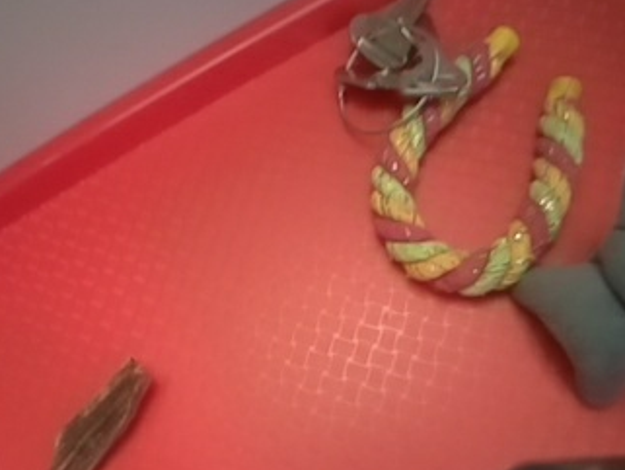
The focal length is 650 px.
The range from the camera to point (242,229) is 11.4 inches.
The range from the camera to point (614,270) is 8.7 inches.
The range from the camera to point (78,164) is 12.0 inches.
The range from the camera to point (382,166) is 10.8 inches.
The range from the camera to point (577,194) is 10.8 inches.
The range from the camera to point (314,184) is 11.5 inches.
